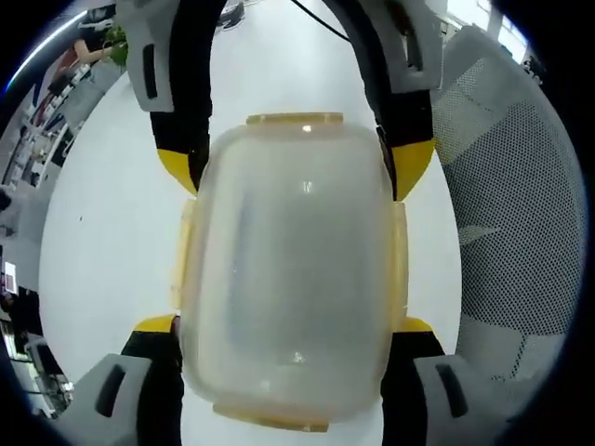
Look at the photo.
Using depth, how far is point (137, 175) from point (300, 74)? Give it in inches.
11.9 in

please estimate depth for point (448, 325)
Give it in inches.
4.7 in

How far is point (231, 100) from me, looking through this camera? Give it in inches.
9.4 in

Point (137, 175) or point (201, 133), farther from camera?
point (137, 175)

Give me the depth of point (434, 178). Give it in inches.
6.3 in

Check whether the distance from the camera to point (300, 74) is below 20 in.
yes

